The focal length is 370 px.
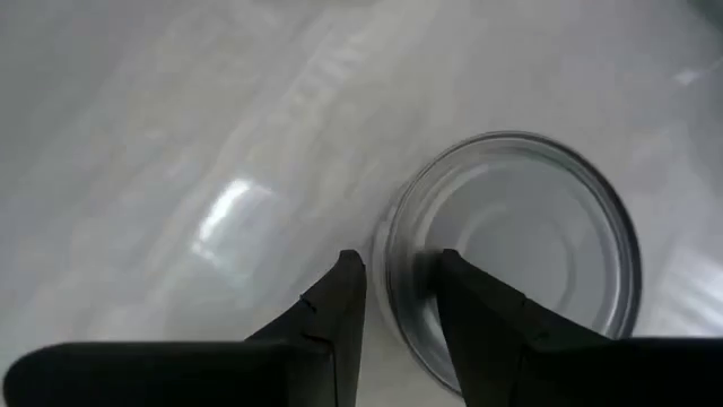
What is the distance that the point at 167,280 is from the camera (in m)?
0.124

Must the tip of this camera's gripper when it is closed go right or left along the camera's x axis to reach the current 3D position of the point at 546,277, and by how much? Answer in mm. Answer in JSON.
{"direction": "right", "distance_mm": 51}

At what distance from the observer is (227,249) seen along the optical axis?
0.128 meters

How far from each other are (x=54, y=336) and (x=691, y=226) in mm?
251

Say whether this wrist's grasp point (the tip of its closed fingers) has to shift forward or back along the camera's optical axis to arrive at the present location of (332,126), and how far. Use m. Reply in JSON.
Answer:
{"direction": "forward", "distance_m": 0.029}

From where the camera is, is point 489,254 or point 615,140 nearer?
point 489,254

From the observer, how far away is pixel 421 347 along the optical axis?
0.111m

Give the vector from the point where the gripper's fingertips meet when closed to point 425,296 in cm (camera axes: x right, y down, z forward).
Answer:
(0.9, 0.9, 0.3)

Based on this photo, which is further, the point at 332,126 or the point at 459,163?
the point at 332,126

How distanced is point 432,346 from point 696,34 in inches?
7.64

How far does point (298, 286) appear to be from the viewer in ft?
0.428

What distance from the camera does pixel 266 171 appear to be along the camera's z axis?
0.435ft

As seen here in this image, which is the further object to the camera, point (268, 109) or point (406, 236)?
point (268, 109)

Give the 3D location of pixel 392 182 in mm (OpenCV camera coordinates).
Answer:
(11, -9, 140)

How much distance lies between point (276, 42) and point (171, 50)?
0.038m

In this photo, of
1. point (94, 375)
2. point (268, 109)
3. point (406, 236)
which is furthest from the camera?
point (268, 109)

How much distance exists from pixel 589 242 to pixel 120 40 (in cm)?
17.8

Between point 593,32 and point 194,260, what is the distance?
0.192 metres

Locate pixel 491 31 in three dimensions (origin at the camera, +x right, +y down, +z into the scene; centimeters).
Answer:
(5.4, -7.5, 15.4)

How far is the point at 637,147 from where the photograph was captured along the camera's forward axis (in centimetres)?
16.0

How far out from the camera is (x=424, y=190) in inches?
4.57

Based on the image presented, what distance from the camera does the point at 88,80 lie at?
0.126 metres

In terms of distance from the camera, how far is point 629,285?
0.408ft

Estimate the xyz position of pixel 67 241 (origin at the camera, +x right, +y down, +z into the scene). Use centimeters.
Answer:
(-9.8, 1.1, 12.0)

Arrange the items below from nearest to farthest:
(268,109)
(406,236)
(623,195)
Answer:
(406,236) → (268,109) → (623,195)

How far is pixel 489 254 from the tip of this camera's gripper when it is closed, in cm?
3.2

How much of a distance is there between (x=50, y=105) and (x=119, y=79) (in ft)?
0.077
